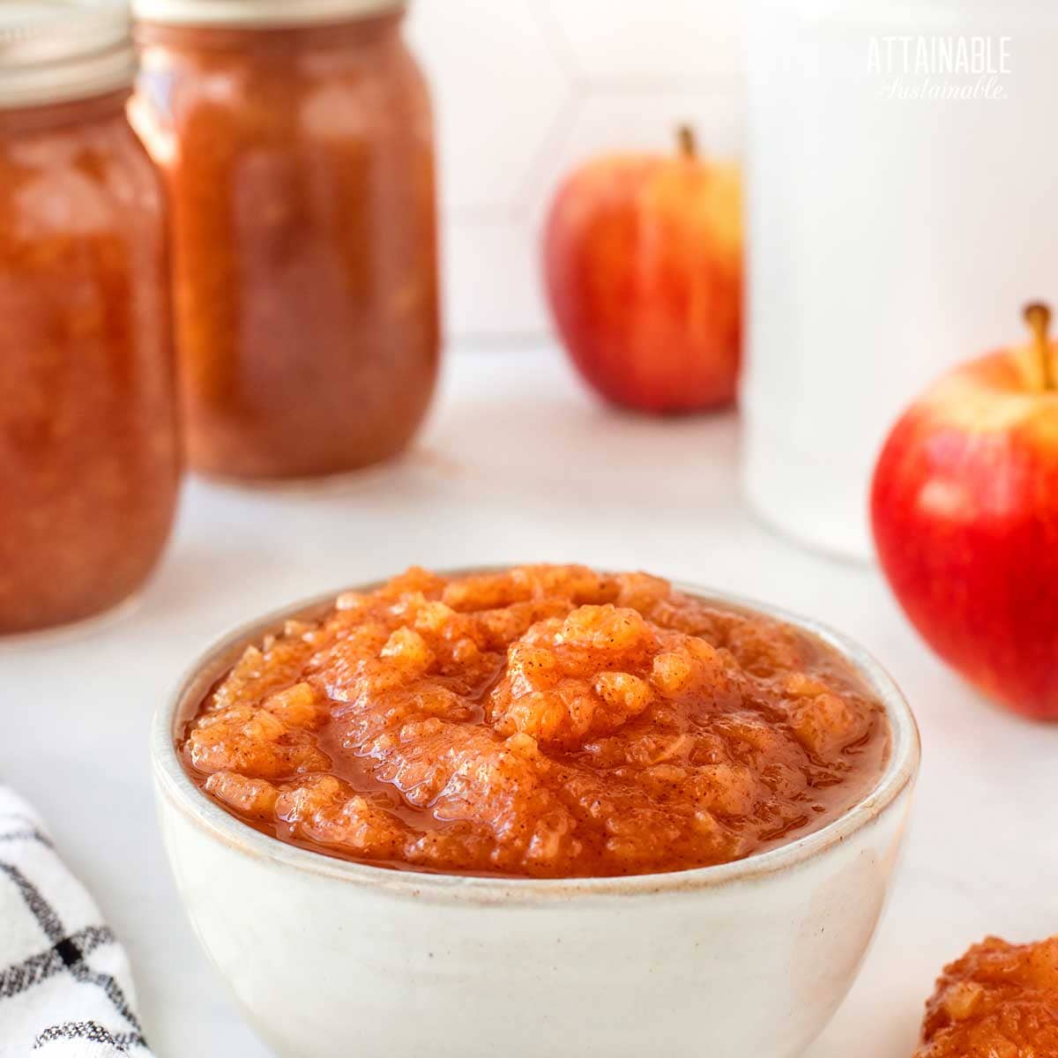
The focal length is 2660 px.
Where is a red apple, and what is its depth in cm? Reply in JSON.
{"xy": [650, 277], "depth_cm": 74.0}
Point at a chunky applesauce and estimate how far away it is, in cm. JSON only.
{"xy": [539, 730], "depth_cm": 44.9}
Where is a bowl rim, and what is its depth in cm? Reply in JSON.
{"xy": [520, 887], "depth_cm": 42.1}
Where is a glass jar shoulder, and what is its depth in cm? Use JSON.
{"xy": [274, 93], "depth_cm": 65.7}
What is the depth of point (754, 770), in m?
0.454
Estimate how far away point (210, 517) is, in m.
0.702
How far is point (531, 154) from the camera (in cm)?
81.8
